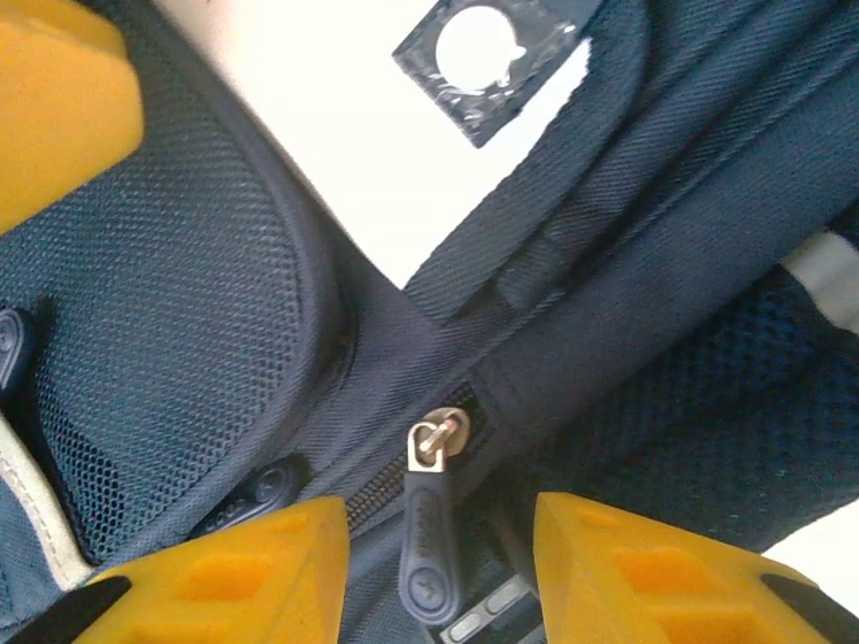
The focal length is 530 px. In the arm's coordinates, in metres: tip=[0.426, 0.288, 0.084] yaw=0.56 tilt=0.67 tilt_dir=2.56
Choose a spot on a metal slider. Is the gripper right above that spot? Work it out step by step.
Metal slider: pixel (438, 435)
Where the gripper would land: (451, 515)
Error right in the image ≈ -0.003 m
Error up in the image ≈ 0.015 m
Image right, in the arm's axes = (cos(yaw), sin(yaw)) = (cos(0.56), sin(0.56)) = (0.847, 0.531)
Image up, in the arm's axes = (-sin(yaw), cos(yaw)) = (-0.531, 0.847)
Move = error right × image right + error up × image up = -0.003 × (0.847, 0.531) + 0.015 × (-0.531, 0.847) = (-0.011, 0.011) m
Goal = tip + move = (0.426, 0.288) + (-0.011, 0.011) = (0.415, 0.299) m
Length of the move = √((-0.011)² + 0.011²) = 0.016 m
Lined up (within 0.02 m)? 0.016 < 0.02, so yes
